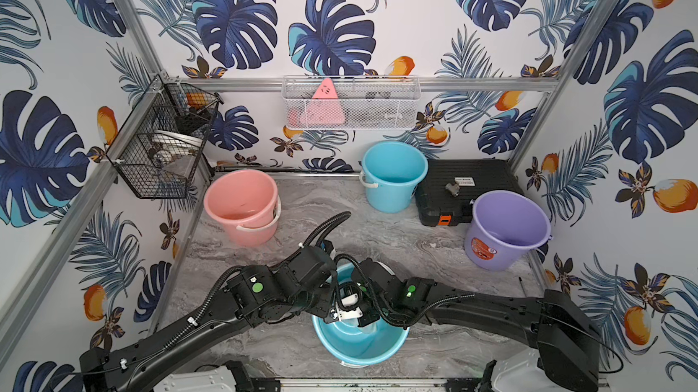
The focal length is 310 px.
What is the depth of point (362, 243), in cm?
104.7
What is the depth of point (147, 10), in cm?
80.5
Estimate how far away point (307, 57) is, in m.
0.899
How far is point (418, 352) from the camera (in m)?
0.833
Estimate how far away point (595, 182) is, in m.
0.829
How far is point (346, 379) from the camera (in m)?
0.792
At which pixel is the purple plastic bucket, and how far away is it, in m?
(504, 225), 0.882 m
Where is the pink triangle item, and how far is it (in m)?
(324, 109), 0.902 m
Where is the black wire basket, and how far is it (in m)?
(159, 152), 0.846 m
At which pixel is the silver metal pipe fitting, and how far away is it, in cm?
(454, 189), 107.7 cm
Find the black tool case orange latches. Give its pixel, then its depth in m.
(445, 195), 1.082 m
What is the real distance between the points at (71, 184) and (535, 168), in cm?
131.8
